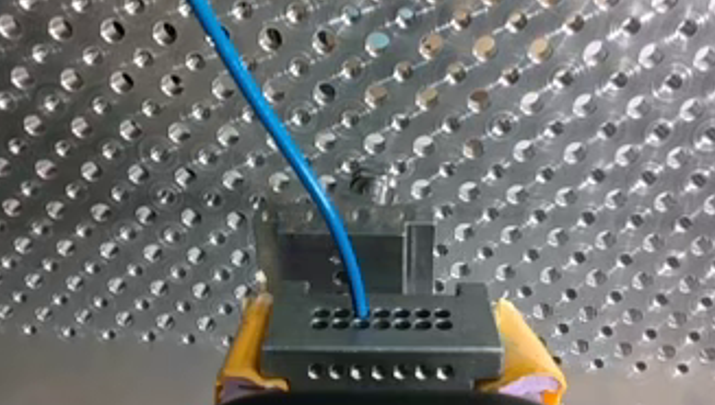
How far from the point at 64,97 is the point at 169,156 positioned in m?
0.046

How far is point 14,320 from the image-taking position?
0.335 metres

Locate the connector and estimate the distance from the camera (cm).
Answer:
(383, 336), 11.2 cm

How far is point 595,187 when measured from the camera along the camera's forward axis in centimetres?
27.3

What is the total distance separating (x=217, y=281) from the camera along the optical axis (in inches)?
12.31

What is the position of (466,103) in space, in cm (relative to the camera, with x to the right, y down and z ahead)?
(4.3, -3.9, 25.9)

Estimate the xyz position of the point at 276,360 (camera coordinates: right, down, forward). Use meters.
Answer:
(-0.014, 0.026, 0.110)

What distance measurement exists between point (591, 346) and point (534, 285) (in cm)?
4.7

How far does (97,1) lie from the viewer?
252mm

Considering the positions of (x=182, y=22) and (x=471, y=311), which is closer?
(x=471, y=311)

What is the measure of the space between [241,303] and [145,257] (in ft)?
0.162

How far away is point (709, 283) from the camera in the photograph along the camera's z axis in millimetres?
291

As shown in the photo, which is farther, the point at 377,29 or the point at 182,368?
the point at 182,368

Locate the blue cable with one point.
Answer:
(270,128)

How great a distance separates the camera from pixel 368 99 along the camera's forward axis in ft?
0.861

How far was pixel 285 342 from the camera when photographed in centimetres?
11.1

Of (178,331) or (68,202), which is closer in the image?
(68,202)

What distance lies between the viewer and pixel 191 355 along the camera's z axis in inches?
13.31

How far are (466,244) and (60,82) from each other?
0.182 m
